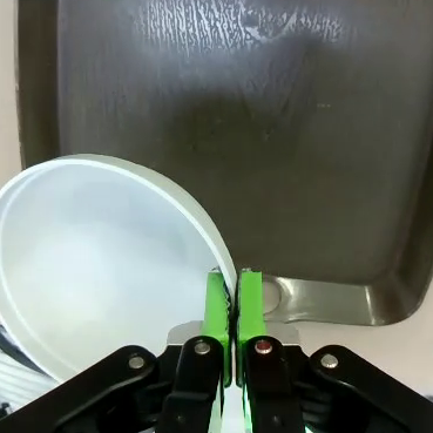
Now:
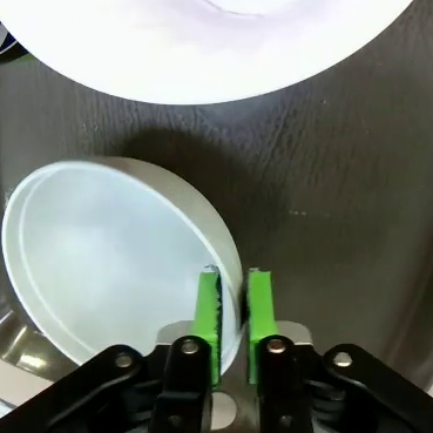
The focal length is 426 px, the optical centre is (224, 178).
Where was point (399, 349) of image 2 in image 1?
[411, 224]
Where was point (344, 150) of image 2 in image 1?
[355, 55]
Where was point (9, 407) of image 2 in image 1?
[36, 373]
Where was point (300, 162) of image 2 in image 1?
[323, 65]
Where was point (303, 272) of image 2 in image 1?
[330, 157]
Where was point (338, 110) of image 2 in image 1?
[348, 25]
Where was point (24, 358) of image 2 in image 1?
hidden
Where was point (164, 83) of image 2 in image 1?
out of view
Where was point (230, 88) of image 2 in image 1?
out of view
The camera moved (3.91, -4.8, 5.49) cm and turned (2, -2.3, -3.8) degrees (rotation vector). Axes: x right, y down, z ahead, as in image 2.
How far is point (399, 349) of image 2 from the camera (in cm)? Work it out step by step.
Same point in image 1: (411, 224)
Lens distortion: too large to triangulate
Depth ~ 22.0 cm
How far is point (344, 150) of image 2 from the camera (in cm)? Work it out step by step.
Same point in image 1: (355, 55)
Lens distortion: too large to triangulate
Depth ~ 18.7 cm
